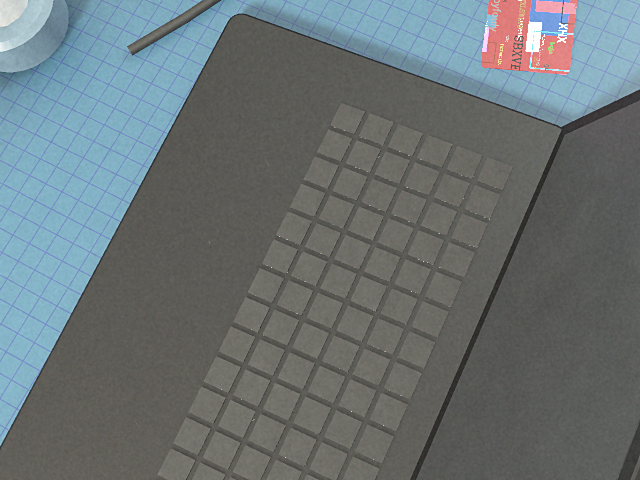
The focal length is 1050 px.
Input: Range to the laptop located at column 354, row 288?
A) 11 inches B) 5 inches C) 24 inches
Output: C
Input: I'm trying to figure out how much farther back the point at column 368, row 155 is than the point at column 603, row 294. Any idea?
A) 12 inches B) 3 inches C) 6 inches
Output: C
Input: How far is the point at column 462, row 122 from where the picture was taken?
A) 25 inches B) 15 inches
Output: A
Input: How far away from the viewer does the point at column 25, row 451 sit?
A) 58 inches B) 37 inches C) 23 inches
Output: C
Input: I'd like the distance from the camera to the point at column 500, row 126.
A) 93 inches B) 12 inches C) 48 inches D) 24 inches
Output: D
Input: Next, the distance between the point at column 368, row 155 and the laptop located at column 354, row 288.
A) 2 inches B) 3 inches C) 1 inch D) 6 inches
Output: B
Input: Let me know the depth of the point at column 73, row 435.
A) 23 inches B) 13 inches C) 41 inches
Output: A
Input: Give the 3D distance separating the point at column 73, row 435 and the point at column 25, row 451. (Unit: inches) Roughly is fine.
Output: 1 inch
